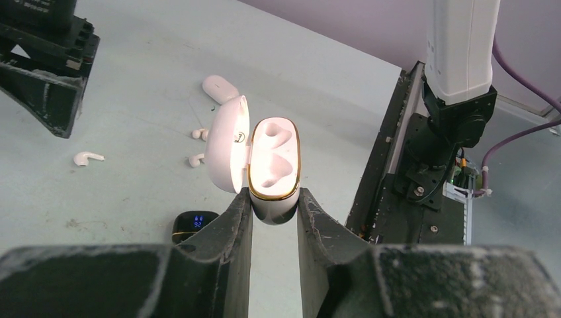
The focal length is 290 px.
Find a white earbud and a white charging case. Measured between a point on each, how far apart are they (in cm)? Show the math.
White earbud: pixel (81, 158), depth ≈ 34.4 cm
White charging case: pixel (263, 155), depth ≈ 12.8 cm
Difference in the image plane ≈ 23.7 cm
Depth difference = 34.4 − 12.8 = 21.6 cm
Total distance = √(difference in the image plane² + depth difference²) = √(23.7² + 21.6²) = 32.1 cm
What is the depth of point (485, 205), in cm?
42.3
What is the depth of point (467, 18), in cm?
25.9
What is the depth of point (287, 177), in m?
0.119
